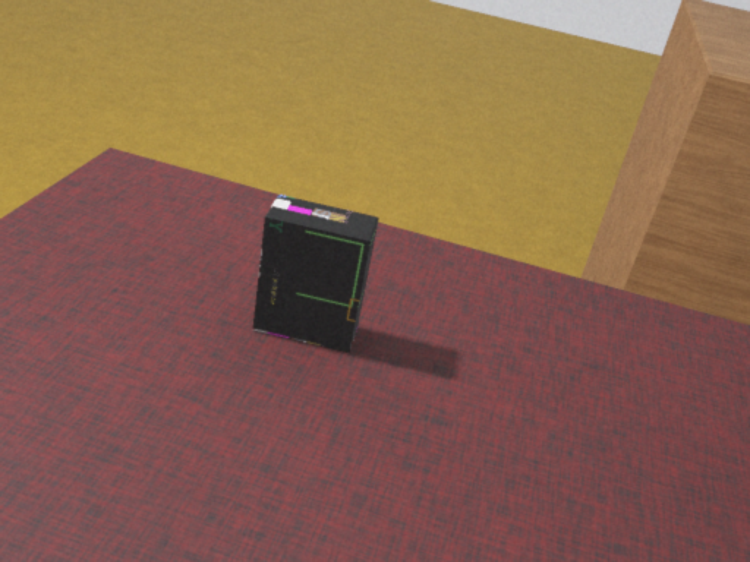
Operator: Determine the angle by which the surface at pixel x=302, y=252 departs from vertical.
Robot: Roughly 0°.
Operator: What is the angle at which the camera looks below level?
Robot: Roughly 32°.
